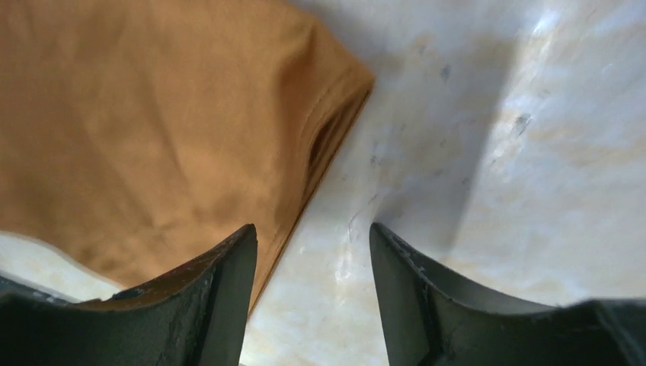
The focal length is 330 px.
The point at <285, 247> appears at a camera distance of 176 millimeters.
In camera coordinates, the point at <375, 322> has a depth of 188 millimeters.
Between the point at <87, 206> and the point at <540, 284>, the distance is 258 millimeters.
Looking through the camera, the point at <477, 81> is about 106 millimeters away.
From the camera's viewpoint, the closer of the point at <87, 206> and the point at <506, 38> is the point at <506, 38>.
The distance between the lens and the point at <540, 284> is 139 millimeters.
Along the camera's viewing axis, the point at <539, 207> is 122 millimeters out.
